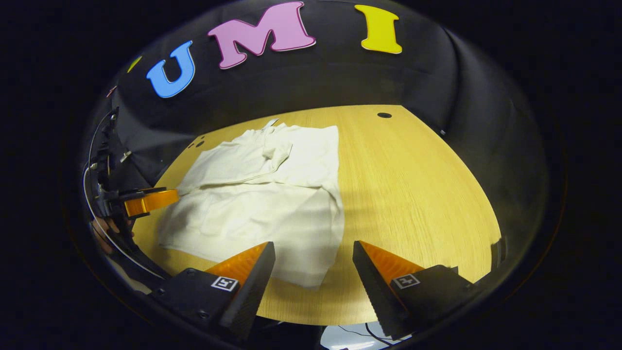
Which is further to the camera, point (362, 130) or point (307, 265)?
point (362, 130)

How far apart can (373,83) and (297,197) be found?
59.7 cm

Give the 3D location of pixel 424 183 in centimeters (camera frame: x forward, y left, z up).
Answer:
(25.6, -22.9, -1.2)

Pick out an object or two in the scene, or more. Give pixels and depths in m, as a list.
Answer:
- table [412, 194]: 0.246 m
- garment [263, 194]: 0.299 m

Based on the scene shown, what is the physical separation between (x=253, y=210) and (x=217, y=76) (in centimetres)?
60.6

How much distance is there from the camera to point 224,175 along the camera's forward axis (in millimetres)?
356

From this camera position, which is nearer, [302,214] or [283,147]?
[302,214]

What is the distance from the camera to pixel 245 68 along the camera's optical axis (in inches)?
15.83

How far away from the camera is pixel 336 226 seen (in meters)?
0.22

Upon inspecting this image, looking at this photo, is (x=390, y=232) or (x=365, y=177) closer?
(x=390, y=232)

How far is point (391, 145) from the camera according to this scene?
366 mm

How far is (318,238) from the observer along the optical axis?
0.700 feet

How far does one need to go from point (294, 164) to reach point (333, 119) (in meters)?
0.29

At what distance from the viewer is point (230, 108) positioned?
57.8 centimetres

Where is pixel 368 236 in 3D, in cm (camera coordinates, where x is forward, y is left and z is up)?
(20.9, -8.5, -9.8)

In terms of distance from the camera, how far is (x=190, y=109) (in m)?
0.51

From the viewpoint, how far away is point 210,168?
0.38m

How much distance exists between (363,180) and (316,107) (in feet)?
1.63
